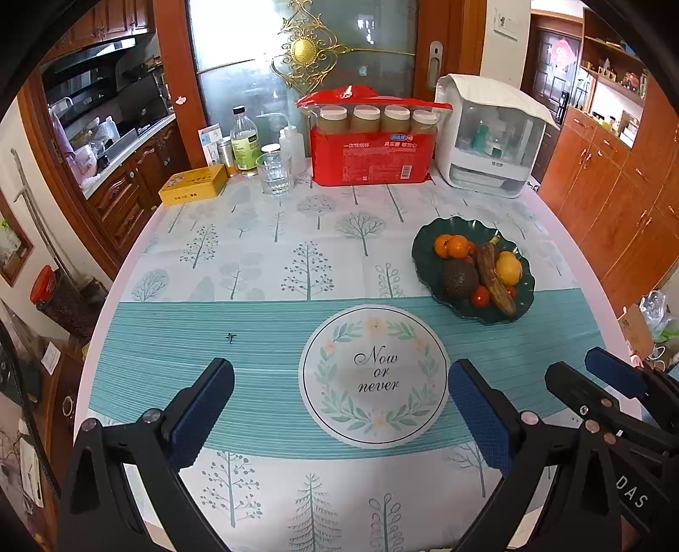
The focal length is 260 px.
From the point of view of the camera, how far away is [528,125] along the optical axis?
41.0 centimetres

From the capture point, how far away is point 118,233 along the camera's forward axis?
1.069m

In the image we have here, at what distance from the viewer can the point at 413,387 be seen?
0.314 meters

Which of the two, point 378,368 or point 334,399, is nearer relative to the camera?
point 334,399

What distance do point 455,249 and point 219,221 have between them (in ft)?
1.583

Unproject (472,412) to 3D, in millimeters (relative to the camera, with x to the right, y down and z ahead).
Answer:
(52, 48, 83)

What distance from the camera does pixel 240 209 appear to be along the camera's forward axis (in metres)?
0.549

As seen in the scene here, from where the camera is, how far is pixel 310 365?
13.23 inches

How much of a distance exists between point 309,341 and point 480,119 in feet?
1.950

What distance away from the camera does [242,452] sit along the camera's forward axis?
0.262 meters

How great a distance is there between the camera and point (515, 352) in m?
0.331

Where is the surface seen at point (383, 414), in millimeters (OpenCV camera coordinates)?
(56, 157, 295)

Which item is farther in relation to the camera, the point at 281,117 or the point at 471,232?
the point at 281,117

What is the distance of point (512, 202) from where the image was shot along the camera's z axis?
0.574m

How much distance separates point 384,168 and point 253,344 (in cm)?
46.7

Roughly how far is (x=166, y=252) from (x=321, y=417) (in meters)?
0.462

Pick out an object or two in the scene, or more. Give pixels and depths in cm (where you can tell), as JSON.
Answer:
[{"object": "round printed emblem", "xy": [373, 376], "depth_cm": 32.5}, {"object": "ribbed clear drinking glass", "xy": [276, 171]}, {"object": "green label", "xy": [245, 144], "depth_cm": 56.4}, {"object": "flat yellow tin box", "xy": [193, 185], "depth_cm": 55.6}, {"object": "table", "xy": [262, 263], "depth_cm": 44.6}]
